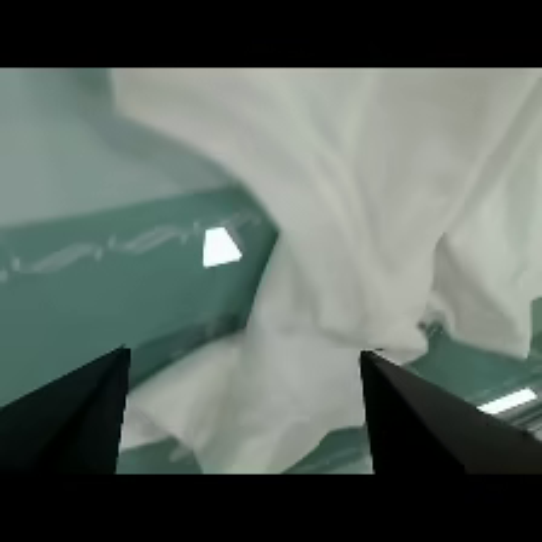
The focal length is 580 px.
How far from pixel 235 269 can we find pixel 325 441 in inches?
7.57

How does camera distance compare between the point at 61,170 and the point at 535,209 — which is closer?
the point at 61,170

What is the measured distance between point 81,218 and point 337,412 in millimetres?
233

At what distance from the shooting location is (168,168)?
220mm

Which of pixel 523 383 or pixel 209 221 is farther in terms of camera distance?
pixel 523 383

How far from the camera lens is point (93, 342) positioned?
249 mm

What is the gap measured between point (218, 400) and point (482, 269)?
19.1 cm

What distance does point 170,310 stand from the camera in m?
0.261

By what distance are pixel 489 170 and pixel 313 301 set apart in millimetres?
122

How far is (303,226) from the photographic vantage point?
273 mm

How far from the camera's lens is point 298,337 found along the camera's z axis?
320 millimetres

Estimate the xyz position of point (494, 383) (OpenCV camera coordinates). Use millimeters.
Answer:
(207, 88, 497)

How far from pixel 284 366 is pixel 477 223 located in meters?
0.142

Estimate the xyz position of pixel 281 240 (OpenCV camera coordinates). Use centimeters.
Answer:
(1.4, -1.8, 27.1)

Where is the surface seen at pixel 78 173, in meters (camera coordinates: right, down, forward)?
(-0.061, -0.038, 0.203)

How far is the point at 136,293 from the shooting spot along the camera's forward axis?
246 mm

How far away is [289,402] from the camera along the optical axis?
35.2cm

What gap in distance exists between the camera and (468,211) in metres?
0.331

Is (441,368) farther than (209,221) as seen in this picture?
Yes

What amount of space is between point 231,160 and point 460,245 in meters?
0.177

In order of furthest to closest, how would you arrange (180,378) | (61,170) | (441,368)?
(441,368) > (180,378) > (61,170)

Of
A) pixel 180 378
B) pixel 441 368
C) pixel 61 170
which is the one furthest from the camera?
pixel 441 368

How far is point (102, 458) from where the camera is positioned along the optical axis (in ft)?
0.334
